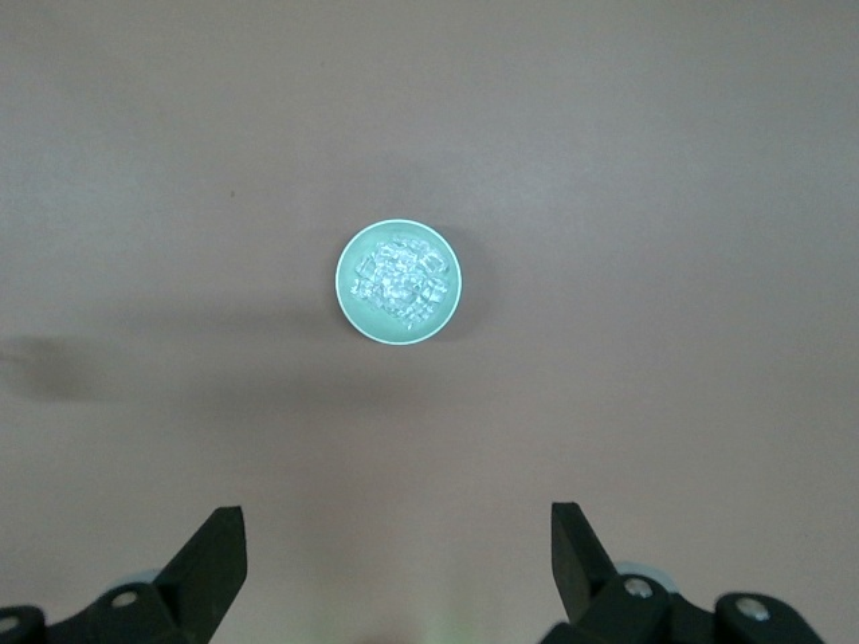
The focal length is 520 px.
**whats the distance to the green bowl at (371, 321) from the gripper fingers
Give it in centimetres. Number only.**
42.9

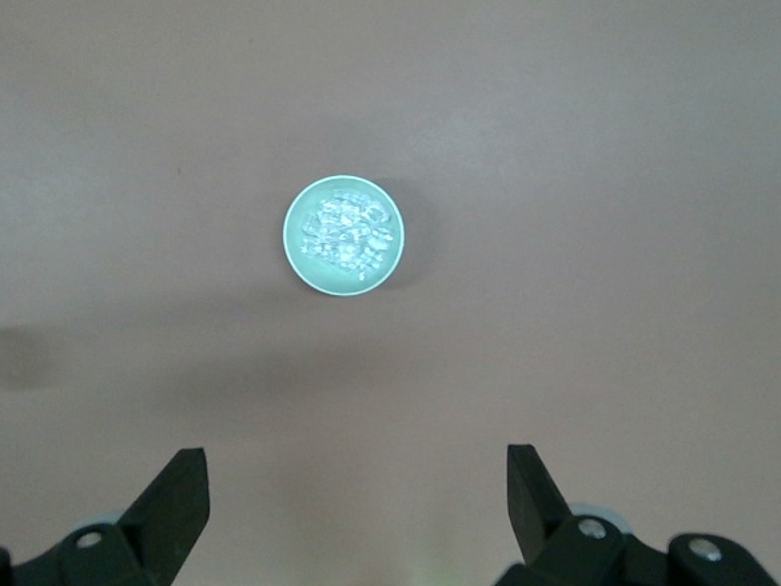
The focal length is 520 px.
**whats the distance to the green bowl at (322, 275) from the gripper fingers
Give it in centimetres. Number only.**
44.9

